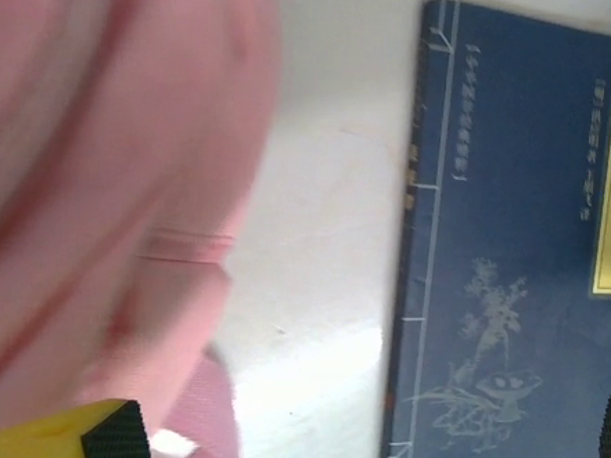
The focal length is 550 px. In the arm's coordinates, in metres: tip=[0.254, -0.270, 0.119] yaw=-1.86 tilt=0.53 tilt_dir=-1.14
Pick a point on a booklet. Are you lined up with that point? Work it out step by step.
Booklet: at (545, 238)
Spot straight below the gripper: (254, 299)
Offset right in the picture ≈ 0.115 m
Offset up in the picture ≈ 0.014 m
Picture right, in the arm's axes = (cos(yaw), sin(yaw)) = (cos(-1.86), sin(-1.86)) = (-0.285, -0.958)
Picture up, in the arm's axes = (-sin(yaw), cos(yaw)) = (0.958, -0.285)
Move = offset right · picture right + offset up · picture up = 0.115 · (-0.285, -0.958) + 0.014 · (0.958, -0.285) = (-0.019, -0.114) m
Target = tip + move = (0.254, -0.270) + (-0.019, -0.114) = (0.235, -0.384) m
Distance to move = √((-0.019)² + (-0.114)²) = 0.116 m
Lined up (within 0.02 m)? 0.116 ≥ 0.02, so no
